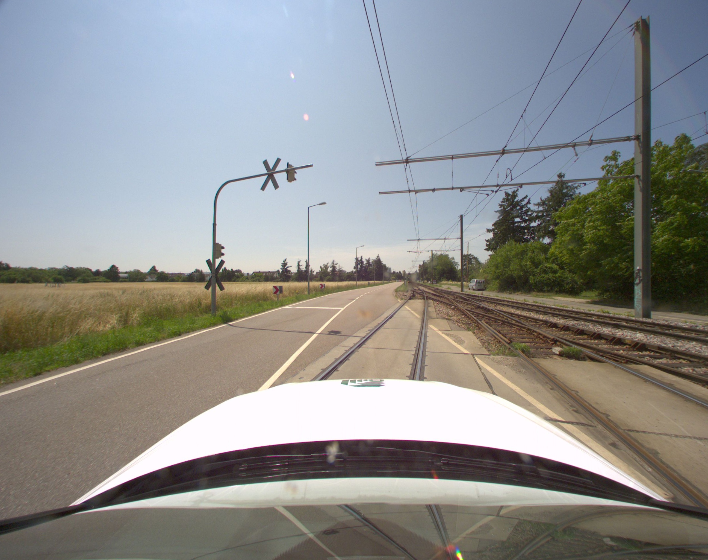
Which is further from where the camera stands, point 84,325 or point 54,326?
point 84,325

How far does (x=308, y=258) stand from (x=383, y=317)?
15.2m

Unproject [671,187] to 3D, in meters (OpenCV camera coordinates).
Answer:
(20.42, -5.82, 17.31)

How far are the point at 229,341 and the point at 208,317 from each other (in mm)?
3981

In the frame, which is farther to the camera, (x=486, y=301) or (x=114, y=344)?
(x=486, y=301)

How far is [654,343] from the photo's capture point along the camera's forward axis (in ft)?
22.0

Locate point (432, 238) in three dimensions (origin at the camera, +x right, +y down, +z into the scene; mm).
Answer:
(10557, -5649, 37888)

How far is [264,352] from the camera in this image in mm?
5770

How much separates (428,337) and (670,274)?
18415 millimetres

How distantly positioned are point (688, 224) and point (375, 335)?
2060cm

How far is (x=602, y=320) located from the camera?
11.0m

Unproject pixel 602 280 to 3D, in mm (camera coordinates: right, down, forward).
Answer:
(19120, 152, 20772)

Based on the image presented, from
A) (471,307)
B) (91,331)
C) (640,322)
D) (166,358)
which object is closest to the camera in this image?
(166,358)

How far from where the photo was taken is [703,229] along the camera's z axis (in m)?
14.2

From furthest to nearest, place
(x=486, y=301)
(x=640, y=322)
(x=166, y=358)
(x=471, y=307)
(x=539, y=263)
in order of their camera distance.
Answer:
1. (x=539, y=263)
2. (x=486, y=301)
3. (x=471, y=307)
4. (x=640, y=322)
5. (x=166, y=358)

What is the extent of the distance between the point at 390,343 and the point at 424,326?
2763mm

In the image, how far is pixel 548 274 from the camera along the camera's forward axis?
94.4ft

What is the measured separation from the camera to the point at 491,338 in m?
7.08

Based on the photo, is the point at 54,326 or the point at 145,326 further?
the point at 145,326

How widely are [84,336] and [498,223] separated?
2225 inches

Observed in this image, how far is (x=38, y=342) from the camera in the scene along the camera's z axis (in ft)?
18.4

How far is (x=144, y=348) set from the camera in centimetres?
611

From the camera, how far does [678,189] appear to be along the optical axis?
15975mm
